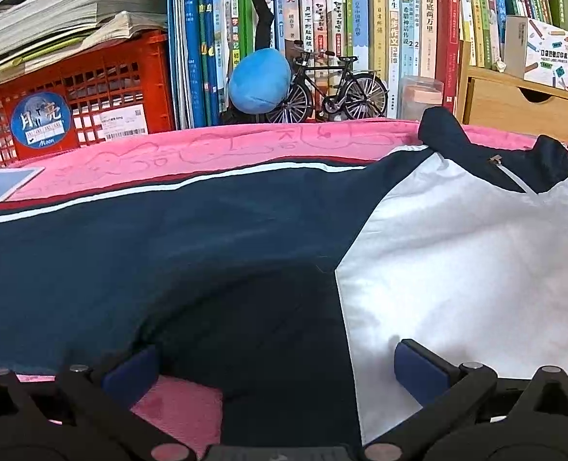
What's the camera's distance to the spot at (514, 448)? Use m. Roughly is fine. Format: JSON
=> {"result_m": 0.05}
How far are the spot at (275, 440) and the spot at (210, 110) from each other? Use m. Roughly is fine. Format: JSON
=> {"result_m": 0.38}
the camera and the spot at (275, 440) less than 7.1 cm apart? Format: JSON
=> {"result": false}
